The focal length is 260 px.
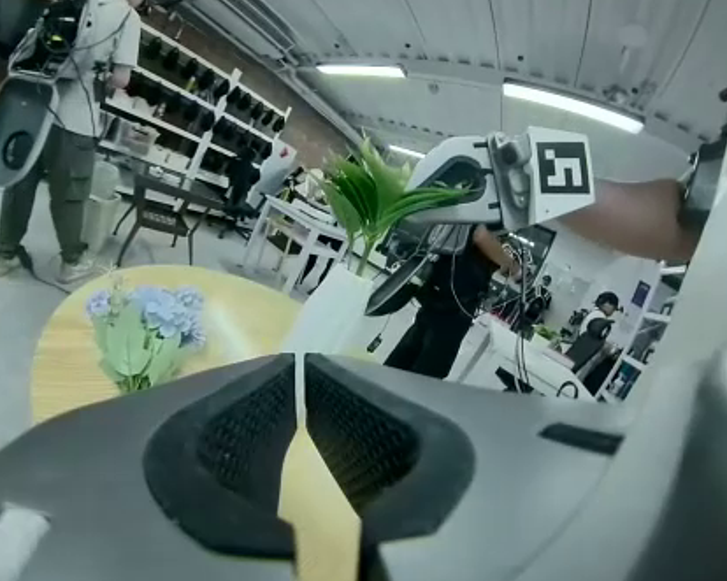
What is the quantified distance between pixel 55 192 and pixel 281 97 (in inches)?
146.57

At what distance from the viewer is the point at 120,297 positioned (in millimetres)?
216

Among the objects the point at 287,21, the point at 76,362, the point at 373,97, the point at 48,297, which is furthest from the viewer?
the point at 373,97

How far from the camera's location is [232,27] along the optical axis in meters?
1.979

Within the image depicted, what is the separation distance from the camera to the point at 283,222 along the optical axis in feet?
7.481

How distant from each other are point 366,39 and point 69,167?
122.91 inches

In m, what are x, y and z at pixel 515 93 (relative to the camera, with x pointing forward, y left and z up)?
(1.794, -1.385, 1.519)

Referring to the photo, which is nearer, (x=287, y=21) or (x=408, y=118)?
(x=287, y=21)

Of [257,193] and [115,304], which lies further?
[257,193]

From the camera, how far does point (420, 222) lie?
27.7cm

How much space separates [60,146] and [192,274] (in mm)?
1073

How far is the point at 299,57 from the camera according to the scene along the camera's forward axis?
283.5 centimetres

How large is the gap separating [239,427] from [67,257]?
5.491 feet

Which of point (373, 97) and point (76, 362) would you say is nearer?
point (76, 362)

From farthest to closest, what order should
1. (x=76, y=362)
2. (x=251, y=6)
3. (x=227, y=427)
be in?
(x=251, y=6) → (x=76, y=362) → (x=227, y=427)

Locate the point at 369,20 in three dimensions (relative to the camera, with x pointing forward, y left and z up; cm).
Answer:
(183.5, -24.5, 262.7)

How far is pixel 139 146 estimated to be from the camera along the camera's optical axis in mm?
1769

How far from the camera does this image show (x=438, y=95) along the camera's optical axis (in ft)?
9.569

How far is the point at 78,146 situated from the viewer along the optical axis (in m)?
0.612

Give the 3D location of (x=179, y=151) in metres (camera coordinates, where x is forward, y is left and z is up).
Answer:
(2.274, 2.079, 1.547)

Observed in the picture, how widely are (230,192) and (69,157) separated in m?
2.183

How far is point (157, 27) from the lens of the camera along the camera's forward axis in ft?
4.185

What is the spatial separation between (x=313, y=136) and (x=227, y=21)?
244.8 cm
